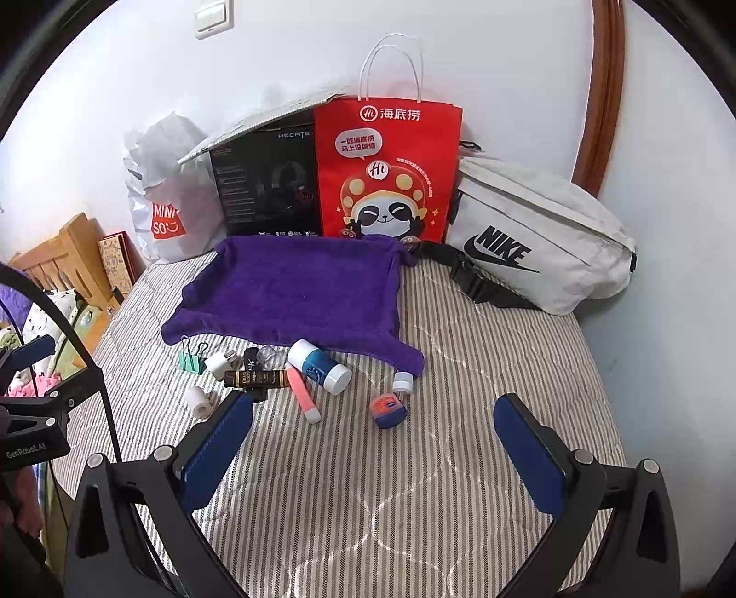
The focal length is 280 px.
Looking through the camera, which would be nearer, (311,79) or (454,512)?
(454,512)

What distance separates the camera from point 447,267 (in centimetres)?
50.1

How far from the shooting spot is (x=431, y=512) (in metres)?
0.231

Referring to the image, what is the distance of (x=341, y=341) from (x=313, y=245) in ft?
0.734

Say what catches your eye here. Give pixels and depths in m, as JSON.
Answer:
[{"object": "pink tube", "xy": [302, 392], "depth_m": 0.317}]

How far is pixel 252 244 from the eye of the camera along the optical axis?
499 millimetres

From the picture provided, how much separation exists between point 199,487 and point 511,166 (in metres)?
0.502

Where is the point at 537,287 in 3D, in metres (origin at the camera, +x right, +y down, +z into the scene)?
(0.266, -0.041, 0.405)

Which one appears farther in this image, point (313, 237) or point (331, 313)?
point (313, 237)

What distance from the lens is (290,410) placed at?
0.311 meters

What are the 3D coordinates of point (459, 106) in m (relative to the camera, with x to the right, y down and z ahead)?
(0.161, -0.390, 0.412)

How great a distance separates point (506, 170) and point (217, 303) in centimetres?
52.1

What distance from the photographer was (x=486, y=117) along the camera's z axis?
0.425m

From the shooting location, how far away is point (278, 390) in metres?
0.329

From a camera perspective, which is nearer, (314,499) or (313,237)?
(314,499)

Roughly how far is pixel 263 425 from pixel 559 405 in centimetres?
38.1

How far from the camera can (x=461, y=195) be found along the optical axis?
44.7 centimetres

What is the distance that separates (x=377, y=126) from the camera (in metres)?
0.372
